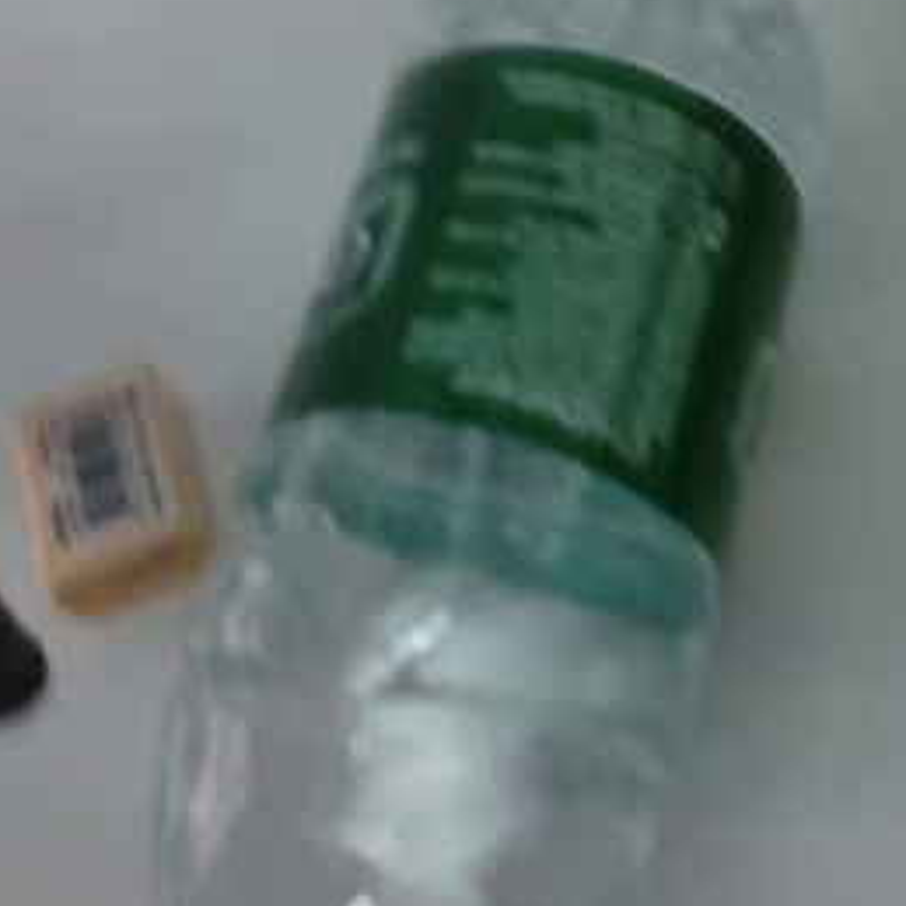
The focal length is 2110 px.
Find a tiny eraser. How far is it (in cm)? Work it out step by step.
Location: (110, 459)
Edge pixels: (88, 383), (139, 601)
Size in the image = sqrt((139 - 88)^2 + (601 - 383)^2) = 224 px
True size: about 3.3 cm
Distance = focal length * true size / size in the image = 2110 * 3.3 / 224 = 31.1 cm
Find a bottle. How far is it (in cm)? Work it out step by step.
Location: (428, 718)
Edge pixels: (241, 486), (713, 629)
Size in the image = sqrt((713 - 241)^2 + (629 - 486)^2) = 493 px
True size: about 5.8 cm
Distance = focal length * true size / size in the image = 2110 * 5.8 / 493 = 24.8 cm
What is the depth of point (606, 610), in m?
0.24
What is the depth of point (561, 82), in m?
0.26
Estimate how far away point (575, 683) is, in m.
0.23
